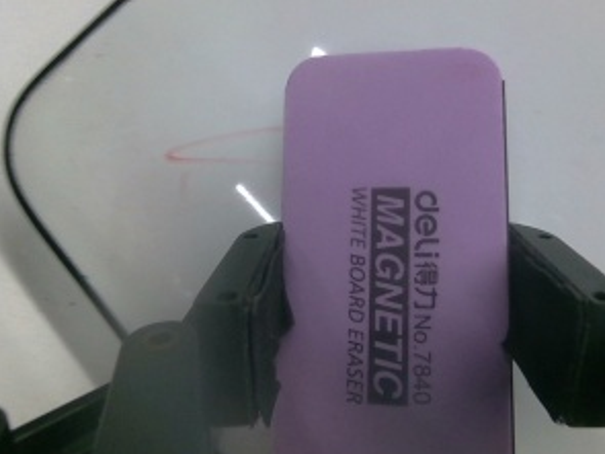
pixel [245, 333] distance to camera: 6.8 cm
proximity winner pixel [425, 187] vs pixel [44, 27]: pixel [425, 187]
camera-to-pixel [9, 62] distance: 22.2 cm
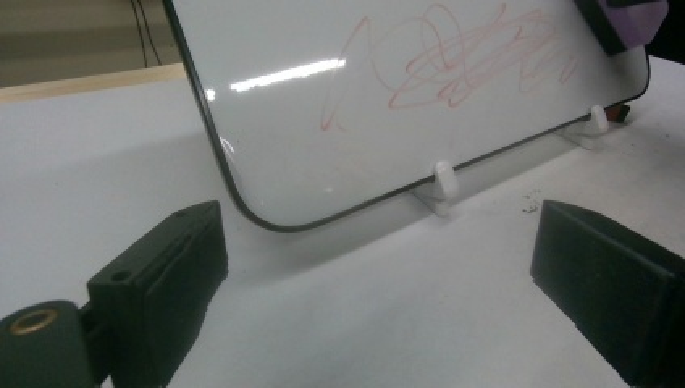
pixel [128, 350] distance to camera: 6.3 cm
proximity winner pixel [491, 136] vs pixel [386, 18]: pixel [386, 18]
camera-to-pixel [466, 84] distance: 22.9 cm
